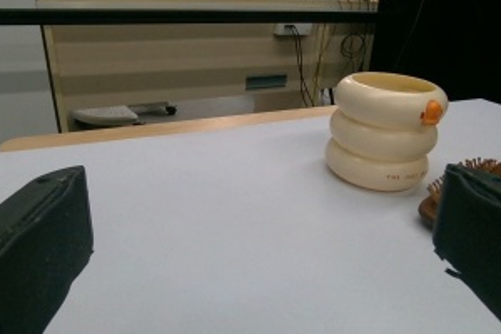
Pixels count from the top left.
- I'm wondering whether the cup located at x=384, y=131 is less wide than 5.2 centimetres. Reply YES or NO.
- NO.
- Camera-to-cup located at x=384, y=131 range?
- 35.2 centimetres.
